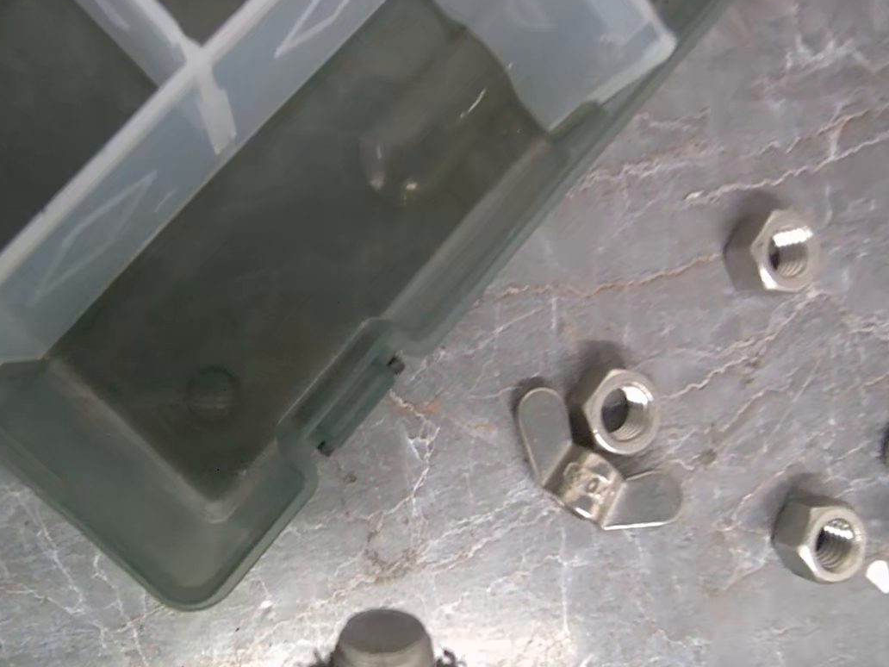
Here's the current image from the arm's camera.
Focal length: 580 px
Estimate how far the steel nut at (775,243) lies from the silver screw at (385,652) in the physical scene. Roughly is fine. ~0.18 metres
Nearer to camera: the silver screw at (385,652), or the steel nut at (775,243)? The silver screw, by the look of it.
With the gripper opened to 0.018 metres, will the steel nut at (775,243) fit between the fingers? No
